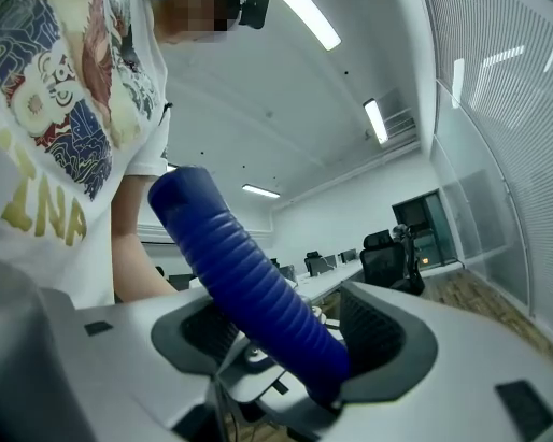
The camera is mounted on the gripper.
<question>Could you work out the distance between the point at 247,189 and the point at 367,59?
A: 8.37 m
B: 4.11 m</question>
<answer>B</answer>
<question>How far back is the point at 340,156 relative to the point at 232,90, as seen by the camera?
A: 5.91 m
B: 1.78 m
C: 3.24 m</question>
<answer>B</answer>
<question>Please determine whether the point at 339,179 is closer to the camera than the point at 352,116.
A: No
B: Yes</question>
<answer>A</answer>
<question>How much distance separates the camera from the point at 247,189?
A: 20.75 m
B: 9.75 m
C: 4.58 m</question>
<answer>C</answer>
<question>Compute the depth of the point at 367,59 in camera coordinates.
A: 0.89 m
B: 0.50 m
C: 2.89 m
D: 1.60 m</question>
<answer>D</answer>
